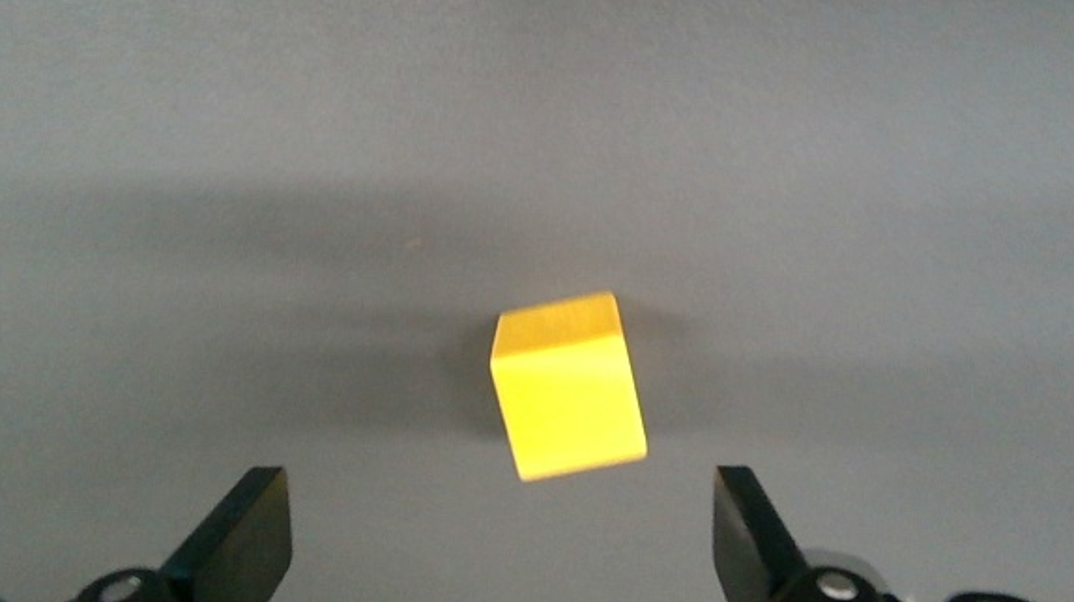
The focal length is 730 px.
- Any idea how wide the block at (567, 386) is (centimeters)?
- I'd put it at 4.9 centimeters.
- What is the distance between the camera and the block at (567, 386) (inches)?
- Roughly 10.1 inches.
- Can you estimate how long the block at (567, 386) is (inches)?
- About 2.7 inches.
